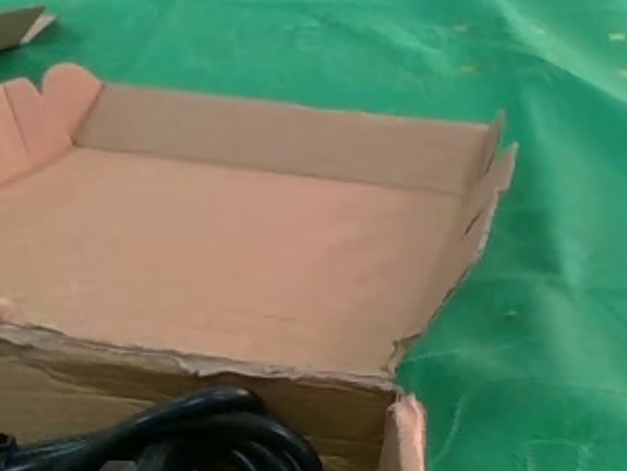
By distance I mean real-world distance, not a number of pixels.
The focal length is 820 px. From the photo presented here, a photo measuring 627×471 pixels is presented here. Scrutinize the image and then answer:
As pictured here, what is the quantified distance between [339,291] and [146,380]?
0.266 ft

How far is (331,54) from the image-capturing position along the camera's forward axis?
0.547 meters

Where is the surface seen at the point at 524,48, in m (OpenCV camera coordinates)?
(0.144, -0.128, 0.537)

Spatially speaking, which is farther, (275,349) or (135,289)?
(135,289)

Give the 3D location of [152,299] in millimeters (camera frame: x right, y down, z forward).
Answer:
(-60, 24, 321)

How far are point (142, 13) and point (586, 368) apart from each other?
0.438 m

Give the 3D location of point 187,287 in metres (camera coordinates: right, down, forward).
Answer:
(-0.048, 0.020, 0.329)

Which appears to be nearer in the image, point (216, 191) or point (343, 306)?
point (343, 306)

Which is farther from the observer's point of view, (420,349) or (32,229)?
(32,229)

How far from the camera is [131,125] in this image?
473 millimetres

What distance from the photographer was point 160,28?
59.1 cm

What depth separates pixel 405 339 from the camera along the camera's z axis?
0.276m

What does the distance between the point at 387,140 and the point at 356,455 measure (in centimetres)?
20.2

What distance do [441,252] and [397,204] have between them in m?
0.050

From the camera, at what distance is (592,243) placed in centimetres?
37.3

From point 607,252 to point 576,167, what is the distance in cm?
7.2

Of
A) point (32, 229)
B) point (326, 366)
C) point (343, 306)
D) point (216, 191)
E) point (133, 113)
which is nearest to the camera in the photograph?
point (326, 366)

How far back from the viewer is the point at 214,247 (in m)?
0.359

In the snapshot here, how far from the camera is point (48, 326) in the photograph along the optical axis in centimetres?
30.3

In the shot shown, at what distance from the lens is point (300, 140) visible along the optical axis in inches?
17.43

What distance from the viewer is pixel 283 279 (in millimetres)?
334

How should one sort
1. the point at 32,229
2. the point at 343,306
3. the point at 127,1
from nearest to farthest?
the point at 343,306
the point at 32,229
the point at 127,1

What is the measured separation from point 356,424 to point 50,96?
0.283 metres
